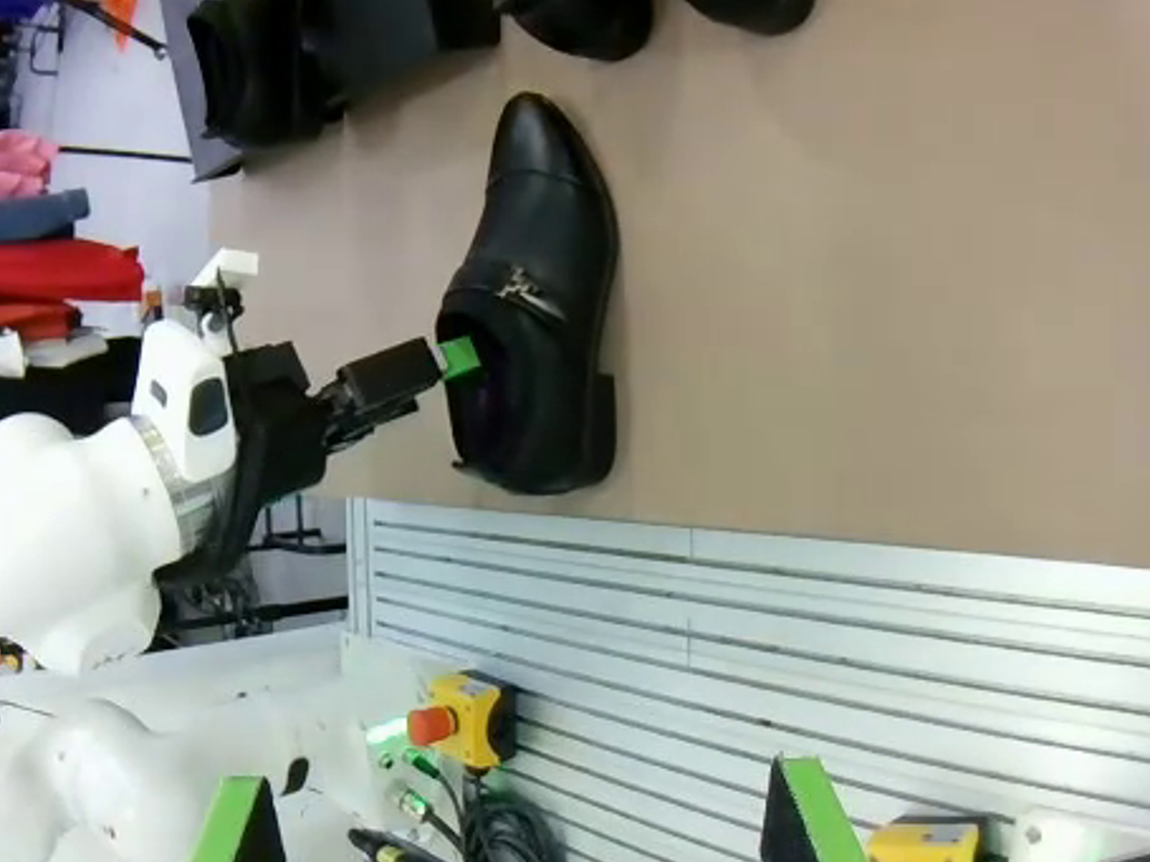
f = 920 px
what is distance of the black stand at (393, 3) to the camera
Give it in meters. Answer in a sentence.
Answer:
Measured from the camera, the black stand at (393, 3) is 0.613 m away.
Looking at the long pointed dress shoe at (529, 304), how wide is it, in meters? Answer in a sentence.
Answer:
The estimated width of the long pointed dress shoe at (529, 304) is 0.103 m.
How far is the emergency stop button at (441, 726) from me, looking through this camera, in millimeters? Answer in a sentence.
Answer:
The z-distance from the camera to the emergency stop button at (441, 726) is 878 mm.
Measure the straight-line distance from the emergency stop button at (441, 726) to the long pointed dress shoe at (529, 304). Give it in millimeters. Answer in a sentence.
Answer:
A straight line from the emergency stop button at (441, 726) to the long pointed dress shoe at (529, 304) would be 476 mm long.
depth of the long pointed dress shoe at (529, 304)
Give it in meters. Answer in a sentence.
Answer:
Relative to the camera, the long pointed dress shoe at (529, 304) sits at a depth of 0.539 m.
